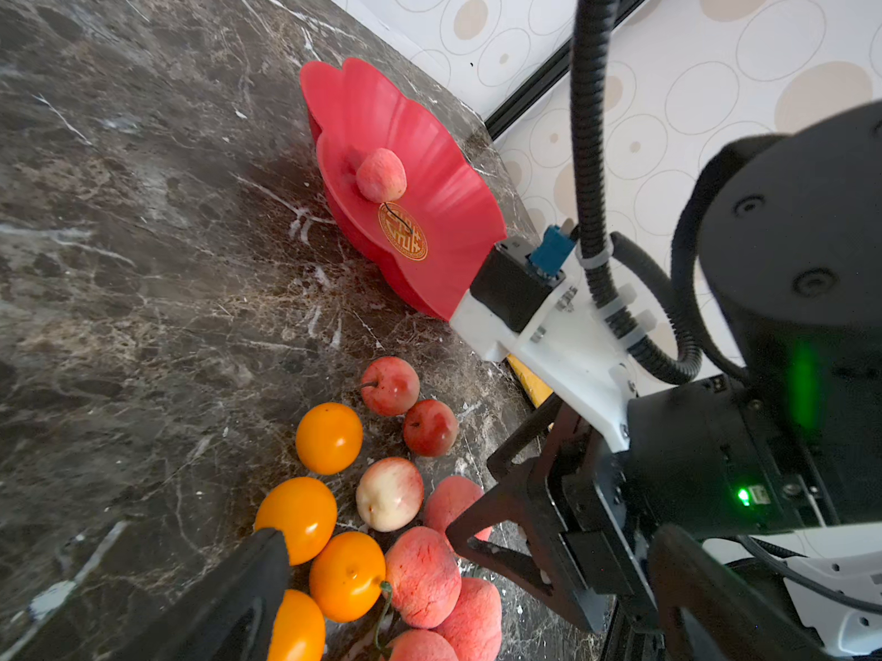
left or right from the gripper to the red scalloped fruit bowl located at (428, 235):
left
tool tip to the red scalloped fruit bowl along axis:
12.9 inches
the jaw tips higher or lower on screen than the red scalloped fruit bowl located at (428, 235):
lower
